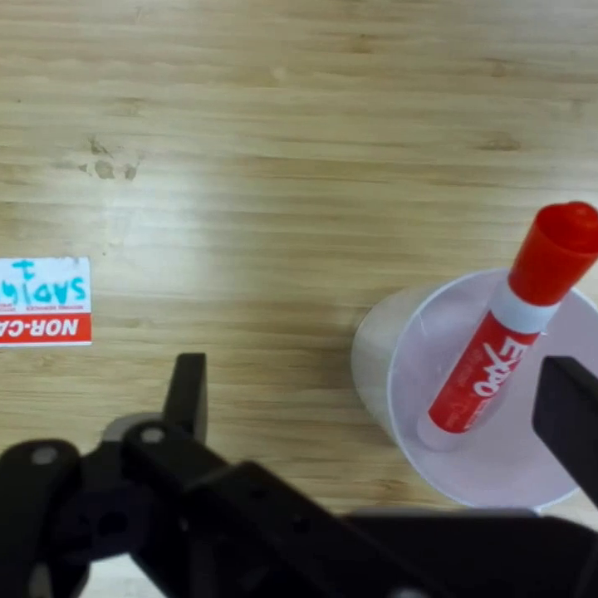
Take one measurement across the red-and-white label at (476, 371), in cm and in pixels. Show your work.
True span ≈ 1.5 cm
Opposite edges: (459, 360), (499, 387)
Apparent span = √((499 - 459)² + (387 - 360)²) = 48 px
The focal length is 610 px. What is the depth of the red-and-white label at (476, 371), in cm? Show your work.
Depth = focal length · true span / apparent span = 610 · 1.5 / 48 = 19.1 cm
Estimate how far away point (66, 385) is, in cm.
26.6
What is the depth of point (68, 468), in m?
0.104
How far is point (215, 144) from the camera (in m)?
0.266
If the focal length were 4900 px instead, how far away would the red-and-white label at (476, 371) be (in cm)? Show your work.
Depth = focal length · true span / apparent span = 4900 · 1.5 / 48 = 153.1 cm
